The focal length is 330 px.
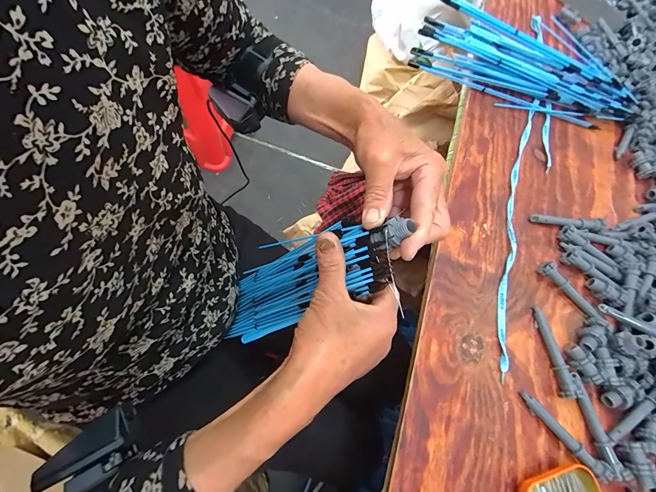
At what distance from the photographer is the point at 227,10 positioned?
305 millimetres

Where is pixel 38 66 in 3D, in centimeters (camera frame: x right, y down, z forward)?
(-12.7, -7.9, 14.6)

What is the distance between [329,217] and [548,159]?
47.8 centimetres

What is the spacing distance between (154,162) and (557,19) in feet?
2.57

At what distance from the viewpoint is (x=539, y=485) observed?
0.31 m

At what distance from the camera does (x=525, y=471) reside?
317mm

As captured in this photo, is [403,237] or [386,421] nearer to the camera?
[403,237]

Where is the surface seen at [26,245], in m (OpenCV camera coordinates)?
(-0.145, 0.000, 0.160)

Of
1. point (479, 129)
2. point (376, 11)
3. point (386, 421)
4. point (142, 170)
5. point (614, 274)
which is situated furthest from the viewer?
point (376, 11)

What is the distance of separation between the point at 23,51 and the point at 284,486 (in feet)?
3.45

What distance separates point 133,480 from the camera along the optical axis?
213 mm

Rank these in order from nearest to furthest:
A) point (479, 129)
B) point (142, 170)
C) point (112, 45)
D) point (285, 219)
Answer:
point (112, 45) < point (142, 170) < point (479, 129) < point (285, 219)

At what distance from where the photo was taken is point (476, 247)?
398mm

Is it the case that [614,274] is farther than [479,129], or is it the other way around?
[479,129]

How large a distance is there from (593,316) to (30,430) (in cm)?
74.7

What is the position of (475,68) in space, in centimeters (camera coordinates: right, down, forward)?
(23.4, -28.3, 51.7)

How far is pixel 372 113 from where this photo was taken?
0.29m

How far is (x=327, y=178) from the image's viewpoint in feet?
4.32

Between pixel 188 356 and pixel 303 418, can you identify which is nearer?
pixel 303 418

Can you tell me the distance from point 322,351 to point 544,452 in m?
0.28

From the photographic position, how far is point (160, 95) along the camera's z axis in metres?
0.23

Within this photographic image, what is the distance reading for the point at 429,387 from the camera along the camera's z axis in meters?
0.33

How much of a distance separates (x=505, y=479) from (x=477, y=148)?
1.275 ft
